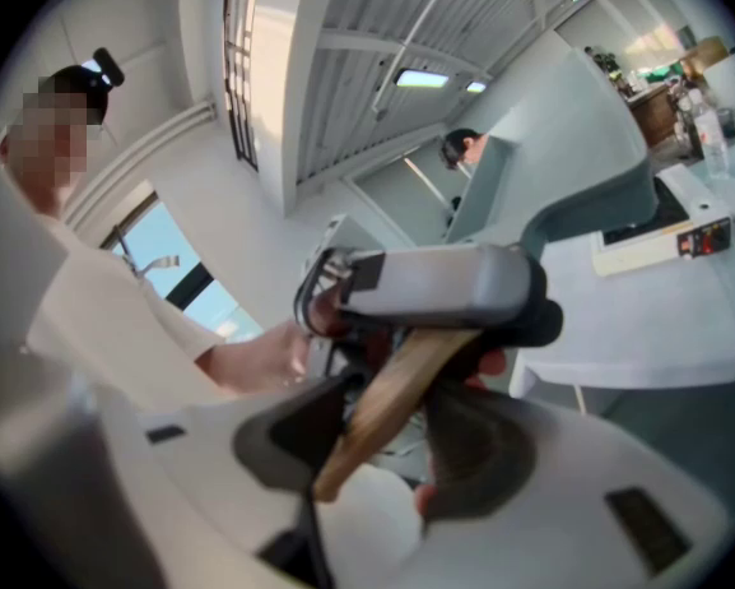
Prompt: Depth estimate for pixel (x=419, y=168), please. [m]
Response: 3.855 metres

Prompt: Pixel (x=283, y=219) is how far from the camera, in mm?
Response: 2461 millimetres

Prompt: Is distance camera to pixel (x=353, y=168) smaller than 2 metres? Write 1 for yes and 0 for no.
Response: 0

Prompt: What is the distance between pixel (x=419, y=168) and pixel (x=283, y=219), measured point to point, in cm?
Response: 335.1 centimetres

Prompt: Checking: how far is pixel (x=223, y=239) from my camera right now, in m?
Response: 2.176 metres

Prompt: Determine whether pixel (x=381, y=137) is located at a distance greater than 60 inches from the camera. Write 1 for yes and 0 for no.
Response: 1

